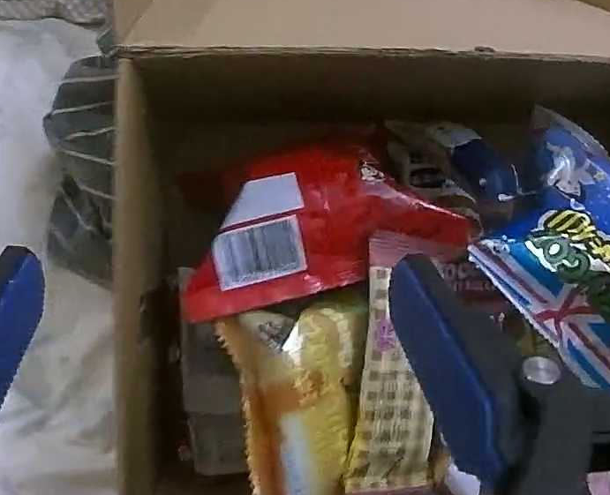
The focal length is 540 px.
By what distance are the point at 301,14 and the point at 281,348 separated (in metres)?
0.130

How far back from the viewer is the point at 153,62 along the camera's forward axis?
164 millimetres

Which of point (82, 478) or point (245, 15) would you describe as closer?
point (245, 15)

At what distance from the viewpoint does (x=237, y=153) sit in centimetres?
26.3

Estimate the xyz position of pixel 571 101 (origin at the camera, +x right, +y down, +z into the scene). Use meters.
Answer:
(0.133, -0.063, 0.238)

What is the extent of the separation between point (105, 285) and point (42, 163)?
92mm

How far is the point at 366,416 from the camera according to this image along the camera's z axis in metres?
0.182

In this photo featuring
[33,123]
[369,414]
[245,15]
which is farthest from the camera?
[33,123]

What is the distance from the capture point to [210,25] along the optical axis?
185 millimetres

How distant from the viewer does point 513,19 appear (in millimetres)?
227

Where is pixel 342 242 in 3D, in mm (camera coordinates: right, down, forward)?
(13, -2, 197)

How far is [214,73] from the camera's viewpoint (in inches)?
7.09

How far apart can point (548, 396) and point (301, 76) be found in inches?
5.70

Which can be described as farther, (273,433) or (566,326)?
(566,326)

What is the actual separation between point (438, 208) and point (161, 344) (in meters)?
0.125

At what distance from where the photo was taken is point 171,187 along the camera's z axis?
0.845 feet

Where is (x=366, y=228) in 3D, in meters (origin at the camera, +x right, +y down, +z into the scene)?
(0.022, -0.006, 0.198)

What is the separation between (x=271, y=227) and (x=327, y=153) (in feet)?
0.120

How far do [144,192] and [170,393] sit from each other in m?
0.093

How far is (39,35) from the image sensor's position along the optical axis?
0.344 metres

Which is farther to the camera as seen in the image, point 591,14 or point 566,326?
point 591,14

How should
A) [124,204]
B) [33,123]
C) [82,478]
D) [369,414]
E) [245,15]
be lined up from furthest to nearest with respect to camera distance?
[33,123], [82,478], [245,15], [369,414], [124,204]

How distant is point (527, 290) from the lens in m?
0.199
